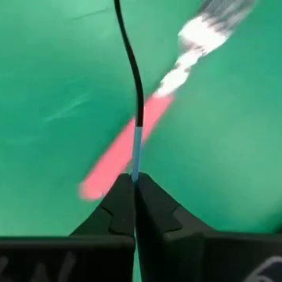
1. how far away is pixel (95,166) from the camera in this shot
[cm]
20.5 centimetres.
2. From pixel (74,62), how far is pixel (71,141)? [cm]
6.1 centimetres.
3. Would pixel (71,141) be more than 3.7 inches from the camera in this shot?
Yes.
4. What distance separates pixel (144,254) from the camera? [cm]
8.0 centimetres.
